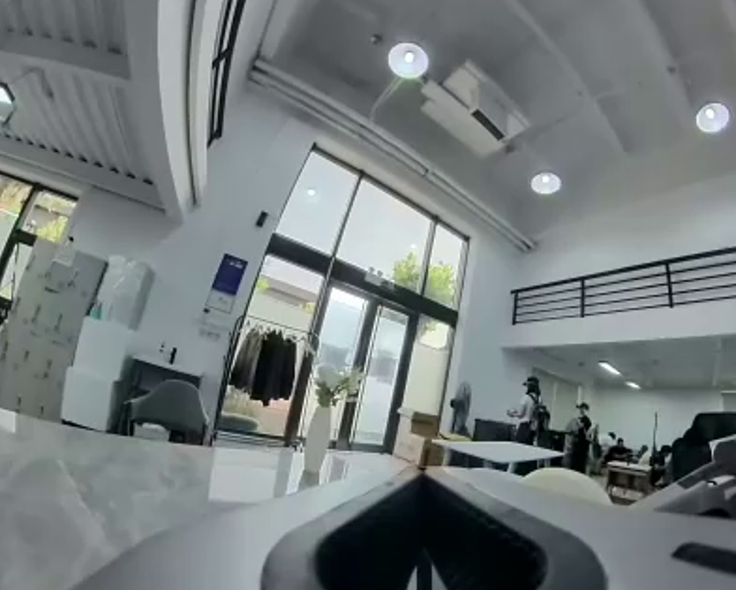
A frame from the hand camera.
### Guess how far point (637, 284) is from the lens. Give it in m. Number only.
3.45

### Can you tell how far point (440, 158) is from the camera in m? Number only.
5.11

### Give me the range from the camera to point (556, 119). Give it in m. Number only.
4.03

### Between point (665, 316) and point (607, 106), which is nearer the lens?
point (665, 316)

